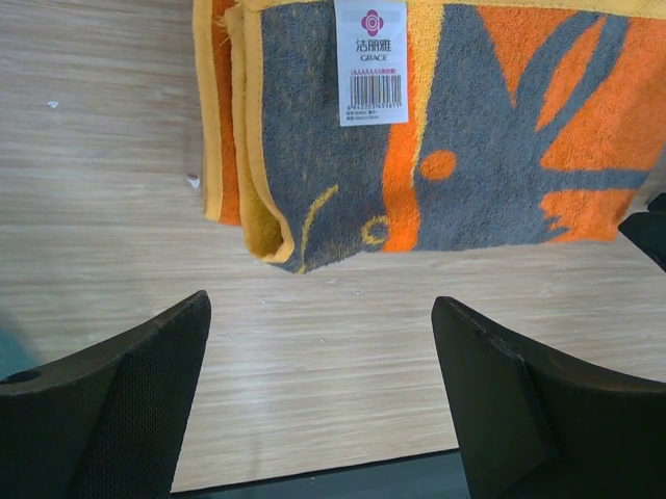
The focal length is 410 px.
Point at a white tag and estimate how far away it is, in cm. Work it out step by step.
Pixel: (370, 26)
Endpoints: (337, 63), (406, 62)
Size in the image = sqrt((406 - 337)**2 + (63 - 62)**2) = 69 px
Actual size ~ 3.0 cm
Distance from the camera = focal length * actual size / size in the image = 410 * 3.0 / 69 = 17.8 cm
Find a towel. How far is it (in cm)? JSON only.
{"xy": [531, 140], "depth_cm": 21.3}
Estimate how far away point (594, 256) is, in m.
0.297
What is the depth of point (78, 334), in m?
0.225
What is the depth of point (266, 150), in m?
0.180
